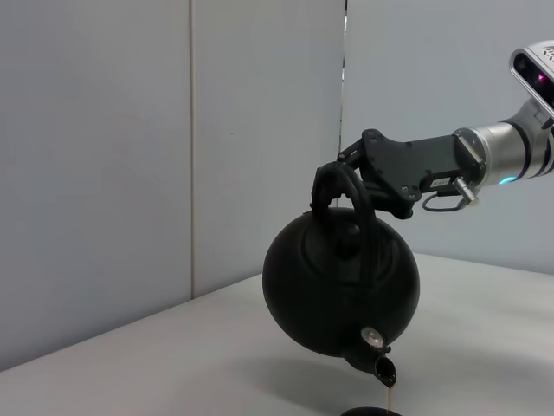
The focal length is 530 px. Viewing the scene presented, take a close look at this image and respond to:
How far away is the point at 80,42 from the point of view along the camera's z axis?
0.505m

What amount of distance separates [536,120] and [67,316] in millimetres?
471

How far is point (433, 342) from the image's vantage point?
0.548m

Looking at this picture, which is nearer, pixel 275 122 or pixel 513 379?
pixel 513 379

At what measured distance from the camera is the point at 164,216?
622 mm

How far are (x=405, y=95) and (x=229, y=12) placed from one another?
35.9cm

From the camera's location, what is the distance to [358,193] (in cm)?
36.9

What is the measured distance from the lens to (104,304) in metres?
0.567

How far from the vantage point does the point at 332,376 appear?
473 mm

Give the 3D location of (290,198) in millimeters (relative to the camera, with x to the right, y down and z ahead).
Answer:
(31, -19, 845)

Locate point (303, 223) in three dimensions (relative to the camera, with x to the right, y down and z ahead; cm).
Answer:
(2.5, 1.0, 41.3)

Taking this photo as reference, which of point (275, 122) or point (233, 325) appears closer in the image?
point (233, 325)

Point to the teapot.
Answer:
(342, 281)

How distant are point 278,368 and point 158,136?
288mm

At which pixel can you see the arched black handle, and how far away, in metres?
[361, 206], 0.370 metres

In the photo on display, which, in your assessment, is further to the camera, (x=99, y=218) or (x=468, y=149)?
(x=99, y=218)

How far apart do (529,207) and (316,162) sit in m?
0.339

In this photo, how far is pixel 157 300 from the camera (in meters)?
0.630

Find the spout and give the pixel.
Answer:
[385, 372]

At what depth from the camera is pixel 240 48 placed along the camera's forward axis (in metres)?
0.697
